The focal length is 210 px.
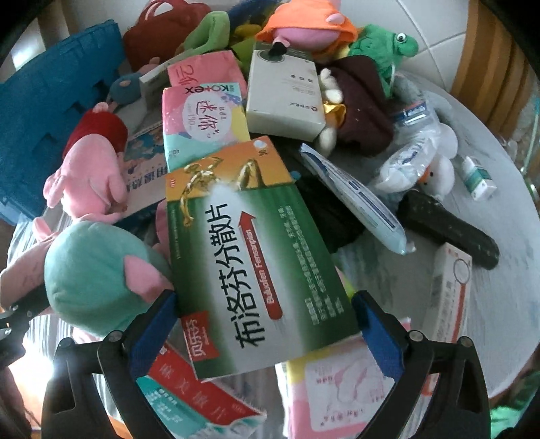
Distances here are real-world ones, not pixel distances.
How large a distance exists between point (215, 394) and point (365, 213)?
0.157 m

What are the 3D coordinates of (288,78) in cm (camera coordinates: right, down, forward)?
(2.2, -15.6, 17.1)

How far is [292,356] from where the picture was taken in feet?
0.271

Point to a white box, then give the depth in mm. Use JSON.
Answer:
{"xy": [284, 98], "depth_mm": 166}

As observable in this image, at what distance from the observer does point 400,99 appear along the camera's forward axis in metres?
0.199

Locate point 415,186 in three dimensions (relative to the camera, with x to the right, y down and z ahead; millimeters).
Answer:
(164, -49, 182)

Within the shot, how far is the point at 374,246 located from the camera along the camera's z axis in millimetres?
167

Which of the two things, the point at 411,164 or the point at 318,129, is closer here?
the point at 411,164

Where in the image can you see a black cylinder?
(449,230)

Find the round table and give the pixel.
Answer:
(506, 270)

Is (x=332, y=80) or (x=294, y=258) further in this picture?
(x=332, y=80)

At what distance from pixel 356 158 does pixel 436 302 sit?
167mm

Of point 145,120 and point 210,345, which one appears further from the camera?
point 145,120

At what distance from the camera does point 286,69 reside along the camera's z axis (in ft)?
0.570

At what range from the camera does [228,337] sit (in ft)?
0.292

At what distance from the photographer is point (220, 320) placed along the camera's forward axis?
93 millimetres

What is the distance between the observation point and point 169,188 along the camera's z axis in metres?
0.134

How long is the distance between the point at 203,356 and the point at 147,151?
23.8cm

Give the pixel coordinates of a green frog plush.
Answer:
(388, 47)

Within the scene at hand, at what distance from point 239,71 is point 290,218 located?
201 mm

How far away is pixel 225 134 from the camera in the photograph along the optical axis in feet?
0.494
